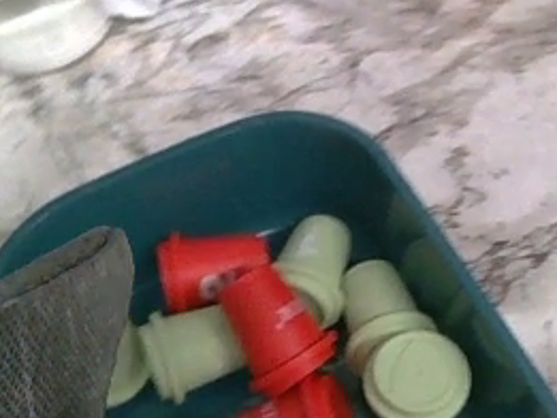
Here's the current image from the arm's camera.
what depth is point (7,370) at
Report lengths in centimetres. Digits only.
10.9
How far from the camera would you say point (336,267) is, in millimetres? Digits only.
342
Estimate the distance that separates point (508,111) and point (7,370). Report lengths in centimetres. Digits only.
33.9
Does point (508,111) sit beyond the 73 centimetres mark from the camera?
no
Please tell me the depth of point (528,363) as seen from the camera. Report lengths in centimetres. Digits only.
26.2
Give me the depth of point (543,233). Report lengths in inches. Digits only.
14.3
